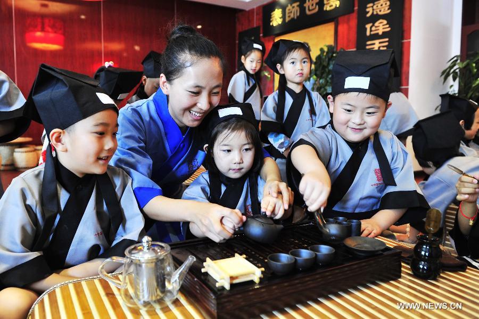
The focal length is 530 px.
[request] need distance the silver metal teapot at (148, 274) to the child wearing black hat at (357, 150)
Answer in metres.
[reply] Approximately 0.949 metres
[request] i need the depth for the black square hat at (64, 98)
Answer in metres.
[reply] Approximately 1.468 metres
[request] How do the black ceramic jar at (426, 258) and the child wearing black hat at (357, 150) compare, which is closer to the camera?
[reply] The black ceramic jar
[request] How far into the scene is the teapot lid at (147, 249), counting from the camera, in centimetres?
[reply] Approximately 114.8 centimetres
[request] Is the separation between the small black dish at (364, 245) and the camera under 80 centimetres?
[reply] Nope
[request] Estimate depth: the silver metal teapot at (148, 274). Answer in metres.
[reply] Approximately 1.146 metres
